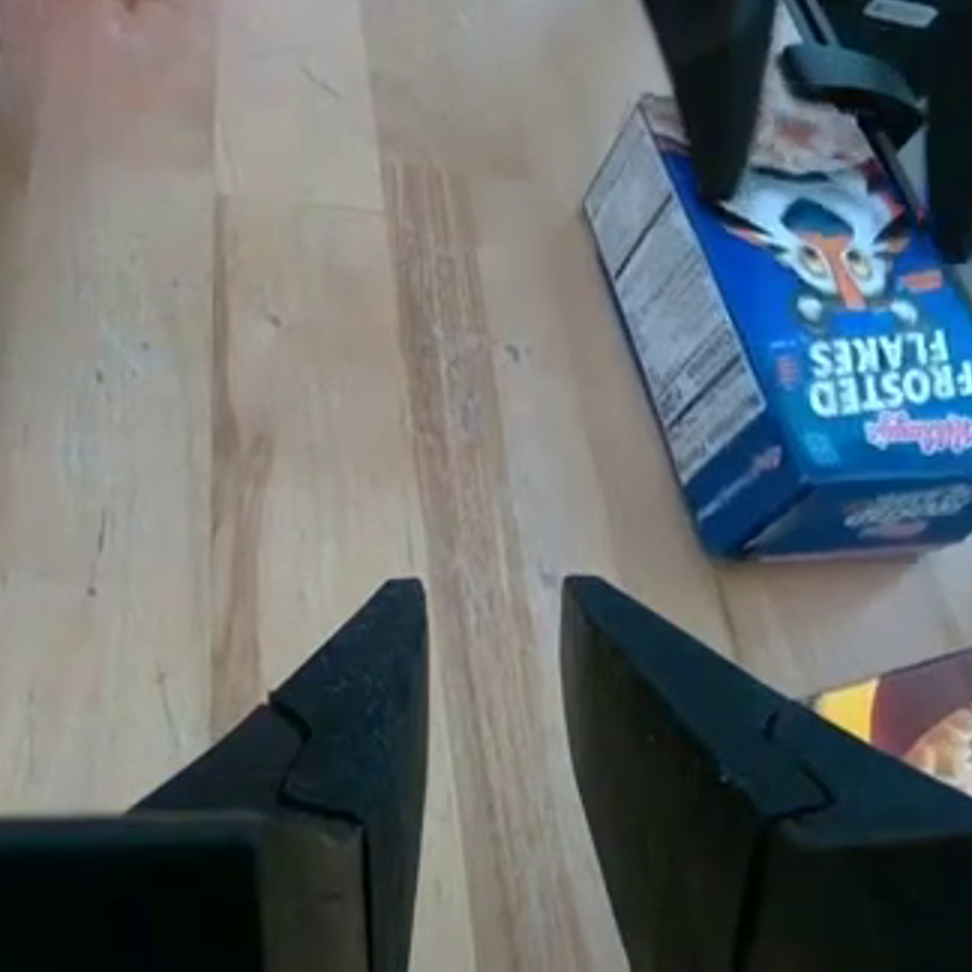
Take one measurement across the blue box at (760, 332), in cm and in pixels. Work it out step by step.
Real size ≈ 8.0 cm
Opposite edges: (644, 375), (943, 267)
Apparent size = √((943 − 644)² + (375 − 267)²) = 318 px
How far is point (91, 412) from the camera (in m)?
0.212
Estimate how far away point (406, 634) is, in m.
0.089
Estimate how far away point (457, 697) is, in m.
0.199
